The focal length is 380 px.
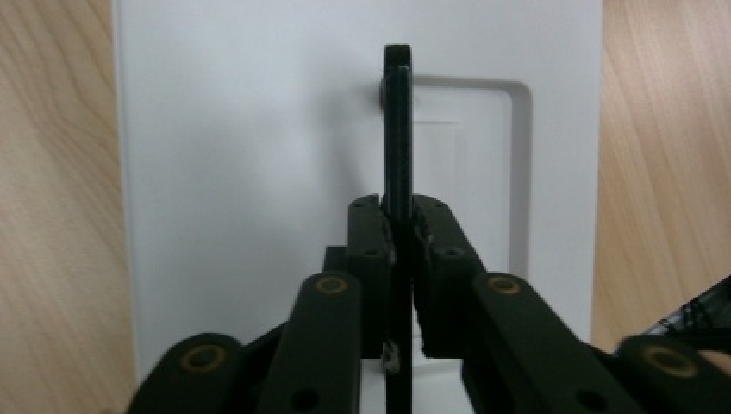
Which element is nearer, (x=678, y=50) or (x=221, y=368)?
(x=221, y=368)

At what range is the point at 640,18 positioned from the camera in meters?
0.18

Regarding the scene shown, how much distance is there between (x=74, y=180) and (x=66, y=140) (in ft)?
0.05

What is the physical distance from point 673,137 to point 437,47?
0.16 metres

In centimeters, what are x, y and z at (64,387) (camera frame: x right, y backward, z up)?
(-11.2, -13.9, -6.8)

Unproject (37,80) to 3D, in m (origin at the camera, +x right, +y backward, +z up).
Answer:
(-0.114, -0.130, 0.044)

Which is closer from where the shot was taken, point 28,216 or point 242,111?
point 242,111

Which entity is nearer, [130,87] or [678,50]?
[130,87]

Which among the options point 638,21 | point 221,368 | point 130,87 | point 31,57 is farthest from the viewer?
point 638,21

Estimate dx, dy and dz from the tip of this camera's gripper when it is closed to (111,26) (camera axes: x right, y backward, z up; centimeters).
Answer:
(-10.0, -2.1, 7.1)

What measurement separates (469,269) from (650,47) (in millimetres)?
188

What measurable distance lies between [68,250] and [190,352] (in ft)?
0.37

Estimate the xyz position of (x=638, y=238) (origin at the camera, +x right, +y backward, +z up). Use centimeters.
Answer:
(14.2, -19.3, -1.7)

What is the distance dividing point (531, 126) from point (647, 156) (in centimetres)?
9.9

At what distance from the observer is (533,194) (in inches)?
5.75

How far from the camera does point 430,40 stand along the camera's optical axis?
11.5 centimetres

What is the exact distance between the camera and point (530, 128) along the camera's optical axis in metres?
0.14

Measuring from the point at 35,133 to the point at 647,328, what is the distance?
0.29m

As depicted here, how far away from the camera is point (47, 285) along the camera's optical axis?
0.444ft

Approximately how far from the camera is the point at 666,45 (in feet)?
0.61

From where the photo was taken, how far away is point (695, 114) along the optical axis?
0.637ft

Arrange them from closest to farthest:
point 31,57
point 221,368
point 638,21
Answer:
point 221,368
point 31,57
point 638,21

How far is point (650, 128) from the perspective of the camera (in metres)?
0.19

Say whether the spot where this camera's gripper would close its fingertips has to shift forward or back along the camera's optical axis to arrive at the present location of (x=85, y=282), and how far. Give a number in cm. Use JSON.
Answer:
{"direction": "forward", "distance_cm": 2.6}

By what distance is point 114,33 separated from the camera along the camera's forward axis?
0.13 metres

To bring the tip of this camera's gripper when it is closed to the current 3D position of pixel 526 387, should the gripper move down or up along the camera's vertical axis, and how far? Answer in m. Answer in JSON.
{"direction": "down", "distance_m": 0.018}

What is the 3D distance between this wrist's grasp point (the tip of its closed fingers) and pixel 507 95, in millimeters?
67
